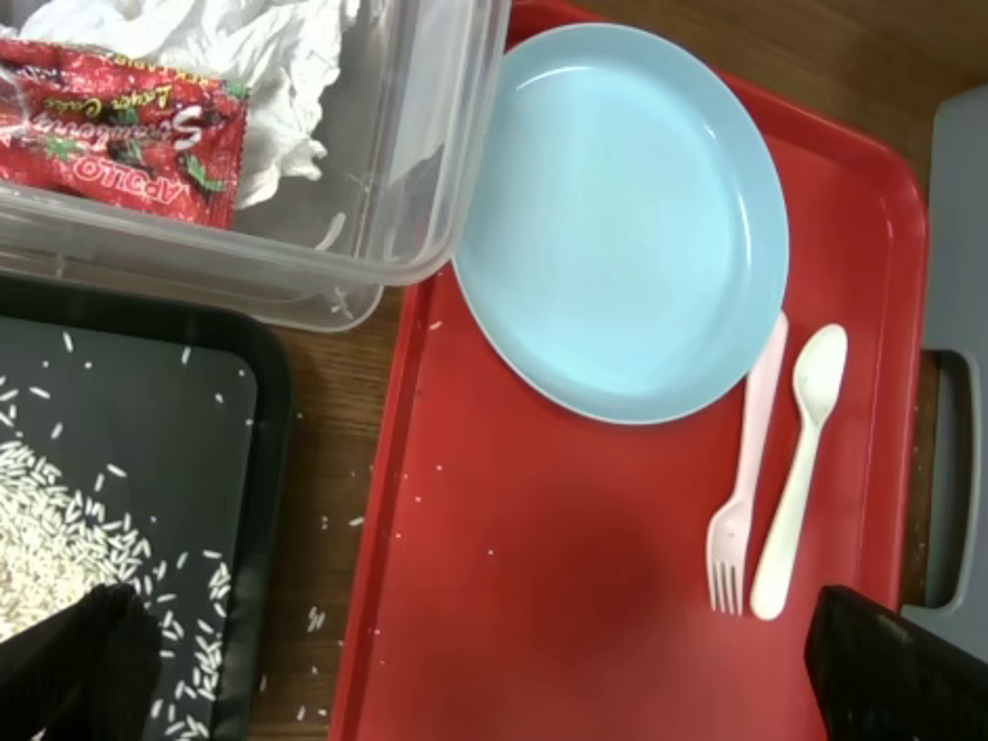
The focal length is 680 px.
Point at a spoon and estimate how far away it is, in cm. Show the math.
Pixel: (821, 366)
Edges: (768, 620), (827, 325)
Size in pixels = √((827 − 768)² + (620 − 325)²) = 301 px
True size ≈ 15.7 cm
Distance from the camera = focal length × true size ÷ size in pixels = 680 × 15.7 ÷ 301 = 35.5 cm
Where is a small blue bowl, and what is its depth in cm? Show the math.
Pixel: (624, 259)
Edges: (587, 414), (673, 46)
Size in pixels = √((673 − 587)² + (414 − 46)²) = 378 px
True size ≈ 18.2 cm
Distance from the camera = focal length × true size ÷ size in pixels = 680 × 18.2 ÷ 378 = 32.7 cm
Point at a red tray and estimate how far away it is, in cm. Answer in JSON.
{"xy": [540, 643], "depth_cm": 30.6}
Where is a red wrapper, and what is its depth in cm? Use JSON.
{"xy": [112, 129], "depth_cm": 22.0}
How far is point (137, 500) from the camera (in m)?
0.249
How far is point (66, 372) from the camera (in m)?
0.243
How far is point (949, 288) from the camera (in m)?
0.400
